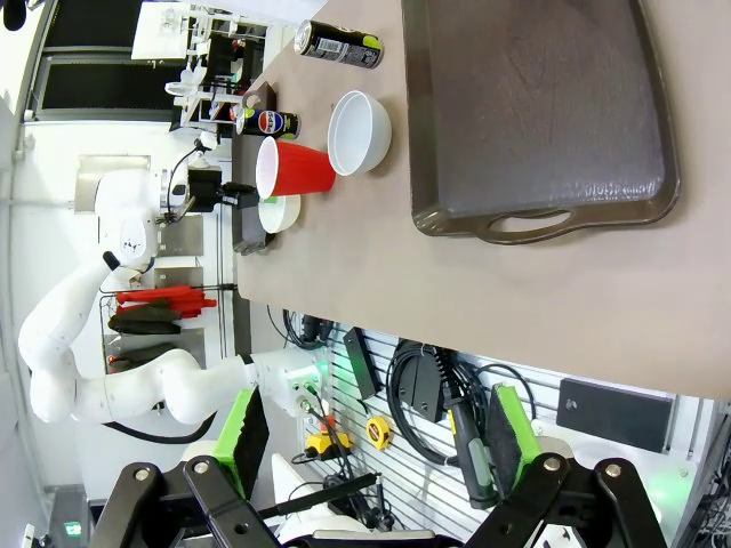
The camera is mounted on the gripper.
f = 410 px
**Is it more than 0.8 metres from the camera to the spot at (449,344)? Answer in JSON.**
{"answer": false}

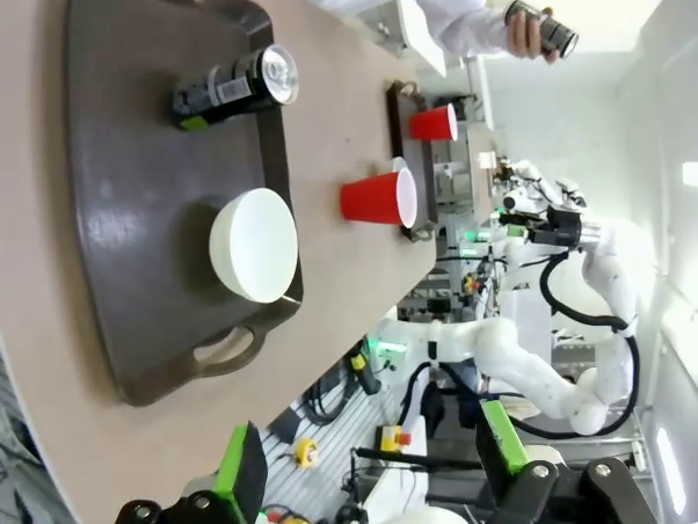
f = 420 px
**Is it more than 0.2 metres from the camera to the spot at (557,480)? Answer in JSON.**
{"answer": false}

